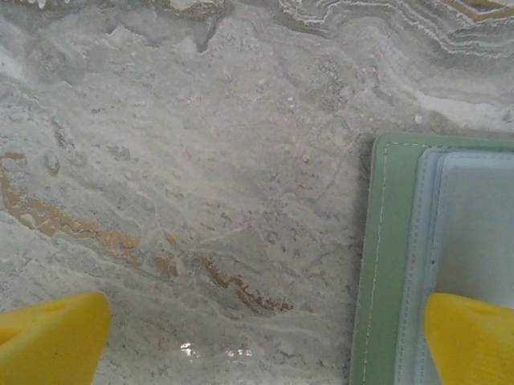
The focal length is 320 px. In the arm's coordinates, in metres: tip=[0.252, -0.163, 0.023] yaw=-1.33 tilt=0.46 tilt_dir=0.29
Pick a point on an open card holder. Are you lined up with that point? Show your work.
Open card holder: pixel (385, 265)
Going straight down, the gripper lands at: (266, 300)
Offset right in the picture ≈ 0.035 m
Offset up in the picture ≈ 0.014 m
Picture right, in the arm's axes = (cos(yaw), sin(yaw)) = (cos(-1.33), sin(-1.33)) = (0.238, -0.971)
Picture up, in the arm's axes = (-sin(yaw), cos(yaw)) = (0.971, 0.238)
Move = offset right × picture right + offset up × picture up = 0.035 × (0.238, -0.971) + 0.014 × (0.971, 0.238) = (0.022, -0.031) m
Target = tip + move = (0.252, -0.163) + (0.022, -0.031) = (0.274, -0.194) m
Distance to move = √(0.022² + (-0.031)²) = 0.038 m
Lined up (within 0.02 m)? 0.038 ≥ 0.02, so no
